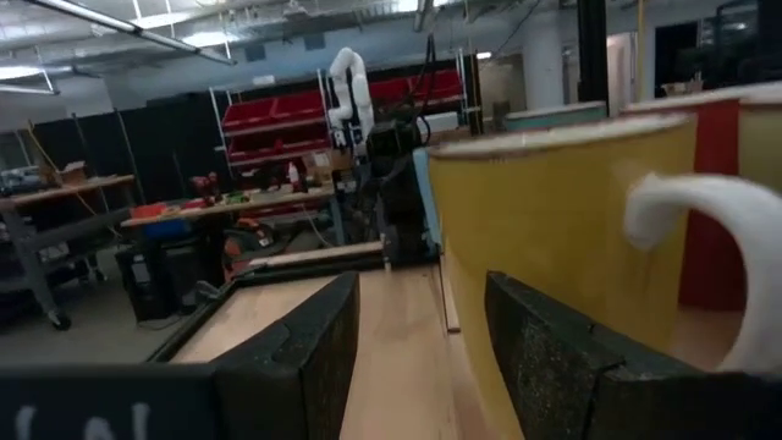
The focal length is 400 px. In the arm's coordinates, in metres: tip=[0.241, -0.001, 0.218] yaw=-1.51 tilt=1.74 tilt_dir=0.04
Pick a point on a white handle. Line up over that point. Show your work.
White handle: pixel (734, 201)
Going straight down, the gripper lands: below the image
Gap right in the image ≈ 0.072 m
Gap up in the image ≈ -0.013 m (measured in the arm's xy plane; from this camera angle, the point appears above the landing spot)
Image right, in the arm's axes = (cos(yaw), sin(yaw)) = (cos(-1.51), sin(-1.51)) = (0.061, -0.998)
Image up, in the arm's axes = (-sin(yaw), cos(yaw)) = (0.998, 0.061)
Move = gap right × image right + gap up × image up = 0.072 × (0.061, -0.998) + (-0.013) × (0.998, 0.061) = (-0.009, -0.073) m
Target = tip + move = (0.241, -0.001) + (-0.009, -0.073) = (0.232, -0.074) m
Distance to move = √((-0.009)² + (-0.073)²) = 0.074 m
Already lined up (within 0.02 m)? 0.074 ≥ 0.02, so no
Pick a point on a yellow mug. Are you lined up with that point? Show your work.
Yellow mug: pixel (530, 188)
Going straight down, the gripper lands: below the image
Gap right in the image ≈ 0.034 m
Gap up in the image ≈ 0.010 m
Image right, in the arm's axes = (cos(yaw), sin(yaw)) = (cos(-1.51), sin(-1.51)) = (0.061, -0.998)
Image up, in the arm's axes = (-sin(yaw), cos(yaw)) = (0.998, 0.061)
Move = gap right × image right + gap up × image up = 0.034 × (0.061, -0.998) + 0.010 × (0.998, 0.061) = (0.012, -0.033) m
Target = tip + move = (0.241, -0.001) + (0.012, -0.033) = (0.253, -0.034) m
Distance to move = √(0.012² + (-0.033)²) = 0.035 m
Lined up (within 0.02 m)? 0.035 ≥ 0.02, so no
